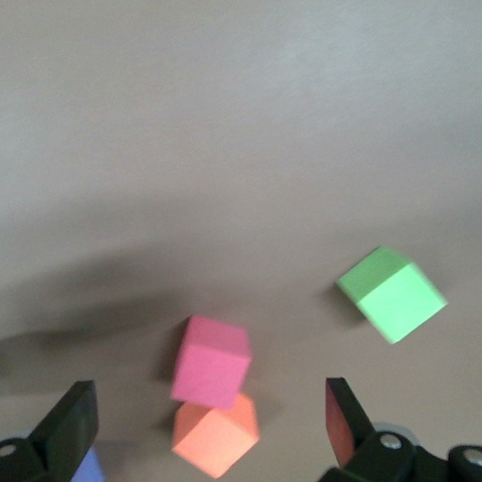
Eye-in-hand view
Query: Tapping the pink block @ <214, 355> on its left side as the camera sees it: will that move the pink block @ <214, 355> away from the green block @ <387, 285>?
Result: No.
Query: If a cloth is pulled across the picture starting from the right edge, which gets covered first: the green block @ <387, 285> or the pink block @ <214, 355>?
Result: The green block.
Query: Which is safer from a crop that removes the top part of the photo, the pink block @ <214, 355> or the orange block @ <212, 437>?
Result: The orange block.
